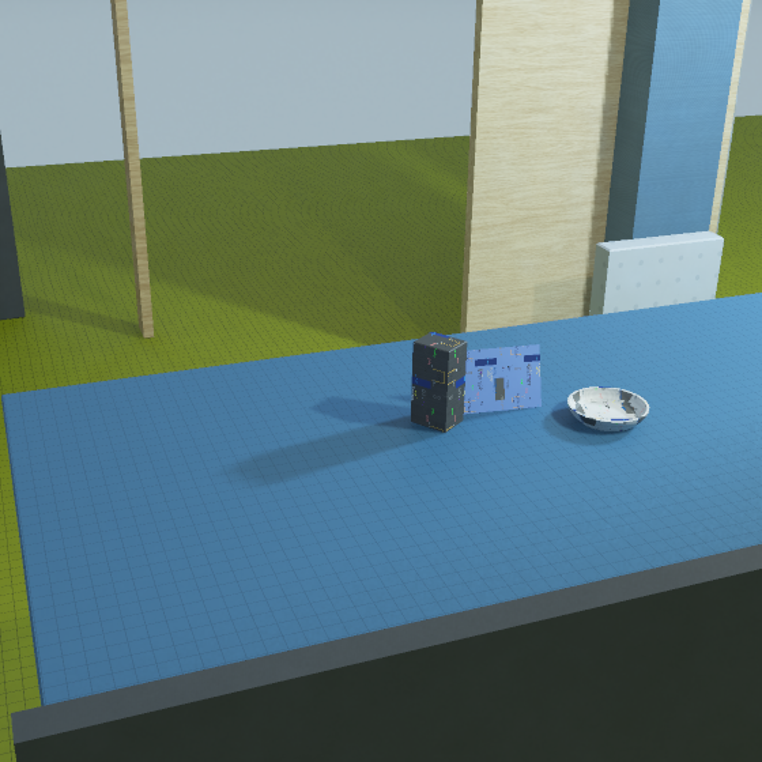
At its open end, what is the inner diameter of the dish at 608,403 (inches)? 3.1 inches
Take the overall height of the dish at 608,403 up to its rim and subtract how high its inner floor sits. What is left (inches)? 0.5 inches
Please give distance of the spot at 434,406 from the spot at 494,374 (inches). 3.4 inches
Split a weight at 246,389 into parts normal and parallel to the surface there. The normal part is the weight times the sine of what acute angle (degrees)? 90 deg
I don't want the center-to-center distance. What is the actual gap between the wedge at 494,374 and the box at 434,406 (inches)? 0.4 inches
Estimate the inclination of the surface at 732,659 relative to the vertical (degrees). 0 deg
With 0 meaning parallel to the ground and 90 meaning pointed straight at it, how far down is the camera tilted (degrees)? 25 deg
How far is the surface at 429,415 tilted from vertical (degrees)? 0 deg
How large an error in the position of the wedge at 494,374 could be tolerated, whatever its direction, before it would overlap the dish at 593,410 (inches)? 1.2 inches
